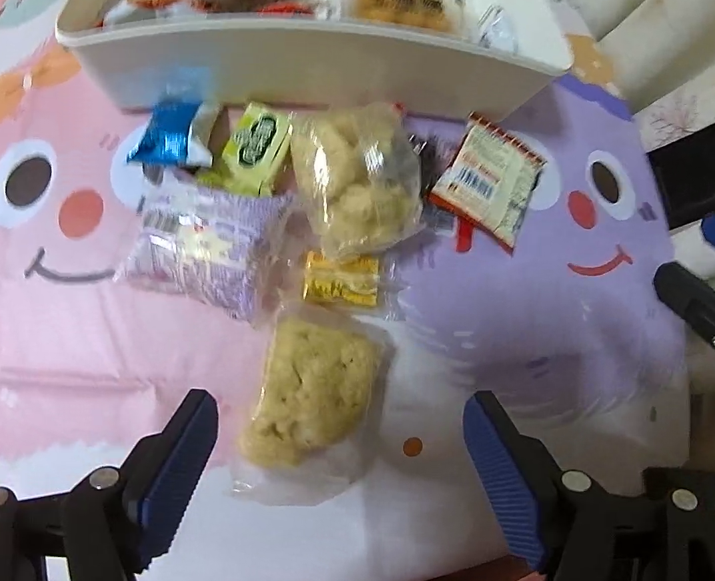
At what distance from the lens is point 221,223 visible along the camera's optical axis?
0.196 meters

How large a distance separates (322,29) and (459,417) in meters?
0.235

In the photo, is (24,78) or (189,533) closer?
(189,533)

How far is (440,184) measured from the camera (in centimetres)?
25.5

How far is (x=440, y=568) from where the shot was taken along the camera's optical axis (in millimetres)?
222

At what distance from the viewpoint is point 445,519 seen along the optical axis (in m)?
0.229

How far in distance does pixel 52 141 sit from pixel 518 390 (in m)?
0.367

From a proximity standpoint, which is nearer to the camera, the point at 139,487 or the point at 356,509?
the point at 139,487

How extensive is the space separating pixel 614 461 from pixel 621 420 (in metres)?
0.034

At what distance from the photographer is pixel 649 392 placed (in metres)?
0.282

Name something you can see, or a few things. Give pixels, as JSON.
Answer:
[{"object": "clear snack wrappers", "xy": [311, 412]}]

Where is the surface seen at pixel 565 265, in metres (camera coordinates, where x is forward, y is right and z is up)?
(0.281, 0.157, 0.019)

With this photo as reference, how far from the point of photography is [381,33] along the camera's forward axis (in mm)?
182

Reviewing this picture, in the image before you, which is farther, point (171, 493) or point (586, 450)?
point (586, 450)

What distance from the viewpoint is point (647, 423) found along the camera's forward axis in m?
0.277

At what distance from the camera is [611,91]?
0.345 meters

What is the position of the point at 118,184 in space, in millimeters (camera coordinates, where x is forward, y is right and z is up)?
(224, -151, 68)

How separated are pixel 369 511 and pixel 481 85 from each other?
27.2 centimetres
